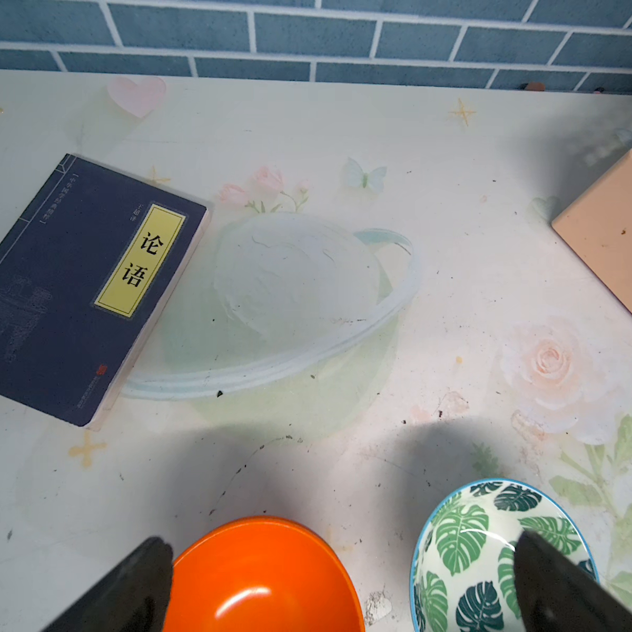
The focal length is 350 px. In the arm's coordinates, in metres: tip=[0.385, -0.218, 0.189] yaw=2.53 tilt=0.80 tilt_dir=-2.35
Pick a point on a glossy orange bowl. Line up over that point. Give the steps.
Glossy orange bowl: pixel (262, 578)
Where the gripper would land: (301, 486)
Error right in the picture ≈ -0.025 m
Error up in the picture ≈ -0.048 m
Picture right, in the arm's axes = (cos(yaw), sin(yaw)) = (cos(2.53), sin(2.53)) = (-0.819, 0.574)
Picture up, in the arm's axes = (-sin(yaw), cos(yaw)) = (-0.574, -0.819)
Move = error right * picture right + error up * picture up = -0.025 * (-0.819, 0.574) + (-0.048) * (-0.574, -0.819) = (0.048, 0.025) m
Goal = tip + move = (0.385, -0.218) + (0.048, 0.025) = (0.433, -0.193) m
Length of the move = sqrt(0.048^2 + 0.025^2) = 0.054 m
Already lined up (within 0.02 m)? 0.054 >= 0.02, so no
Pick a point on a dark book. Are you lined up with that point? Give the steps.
Dark book: pixel (48, 325)
Where the gripper would land: (301, 486)
Error right in the picture ≈ -0.188 m
Error up in the picture ≈ 0.105 m
Picture right, in the arm's axes = (cos(yaw), sin(yaw)) = (cos(2.53), sin(2.53)) = (-0.819, 0.574)
Picture up, in the arm's axes = (-sin(yaw), cos(yaw)) = (-0.574, -0.819)
Move = error right * picture right + error up * picture up = -0.188 * (-0.819, 0.574) + 0.105 * (-0.574, -0.819) = (0.094, -0.194) m
Goal = tip + move = (0.385, -0.218) + (0.094, -0.194) = (0.479, -0.412) m
Length of the move = sqrt(0.094^2 + (-0.194)^2) = 0.216 m
Lined up (within 0.02 m)? 0.216 >= 0.02, so no
